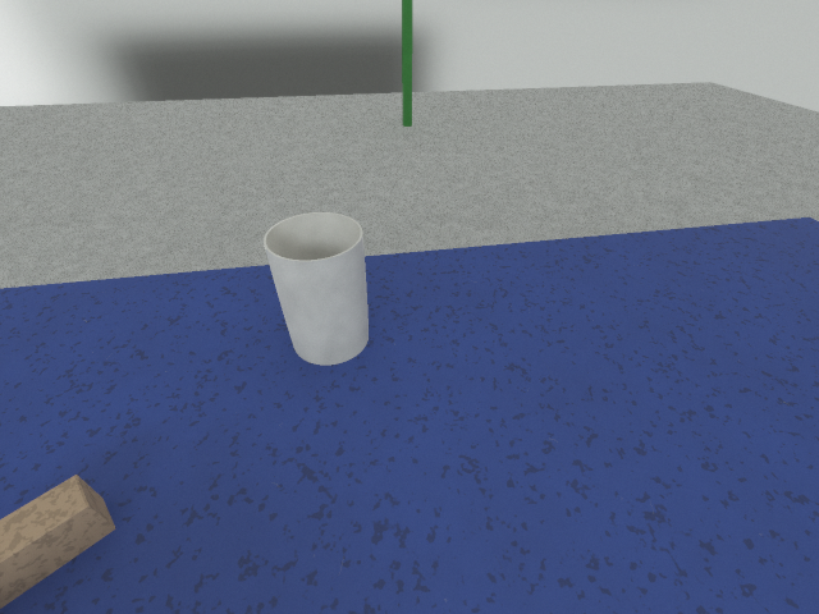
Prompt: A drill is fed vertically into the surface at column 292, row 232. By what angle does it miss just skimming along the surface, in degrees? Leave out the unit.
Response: 0

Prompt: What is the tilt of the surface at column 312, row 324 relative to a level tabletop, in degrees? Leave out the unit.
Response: 89

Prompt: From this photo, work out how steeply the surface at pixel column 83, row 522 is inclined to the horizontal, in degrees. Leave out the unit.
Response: 90

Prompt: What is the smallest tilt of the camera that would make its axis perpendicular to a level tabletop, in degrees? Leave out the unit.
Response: 50

